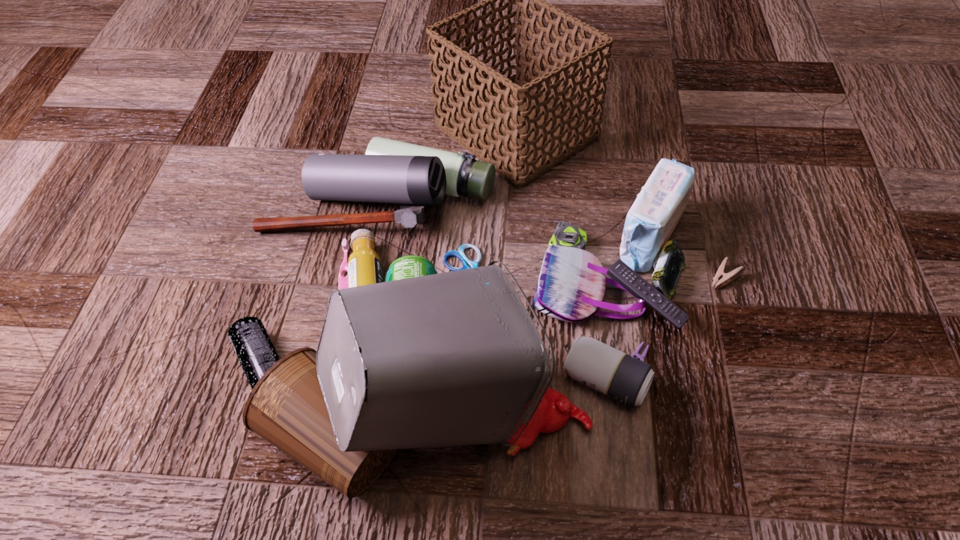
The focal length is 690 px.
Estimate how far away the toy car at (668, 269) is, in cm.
108.6
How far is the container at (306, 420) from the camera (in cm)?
89.2
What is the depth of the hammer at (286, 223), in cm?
116.6
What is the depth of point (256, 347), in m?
0.97
